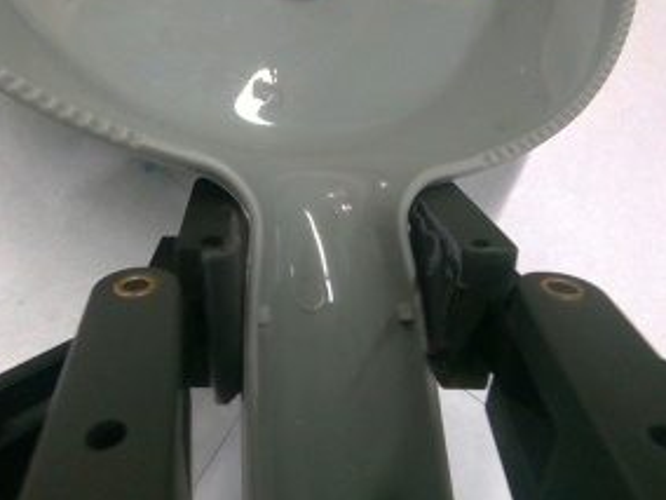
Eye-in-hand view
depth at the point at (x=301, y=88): 121 millimeters
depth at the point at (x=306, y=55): 123 millimeters
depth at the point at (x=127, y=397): 55 millimeters
